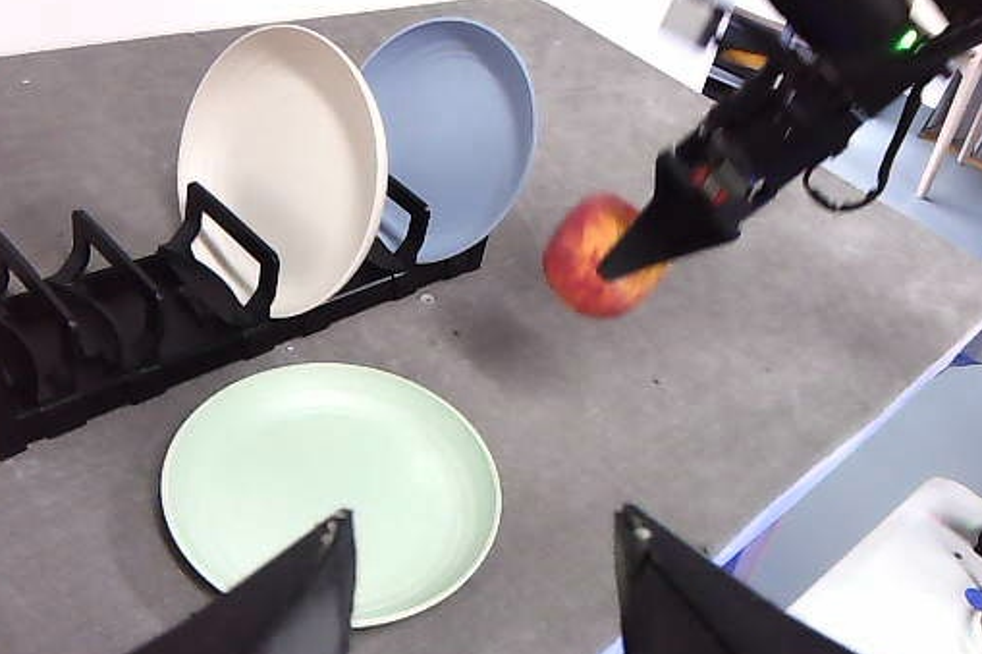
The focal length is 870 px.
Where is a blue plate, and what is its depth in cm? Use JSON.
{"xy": [454, 126], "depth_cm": 72.0}
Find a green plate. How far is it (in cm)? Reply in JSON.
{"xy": [330, 490], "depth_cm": 54.6}
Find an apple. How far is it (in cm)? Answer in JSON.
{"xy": [595, 253], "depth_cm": 55.6}
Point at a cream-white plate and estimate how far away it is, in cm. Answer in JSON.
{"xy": [280, 157], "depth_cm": 64.6}
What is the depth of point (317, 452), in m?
0.57
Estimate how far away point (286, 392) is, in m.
0.58
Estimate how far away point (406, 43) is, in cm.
72.6
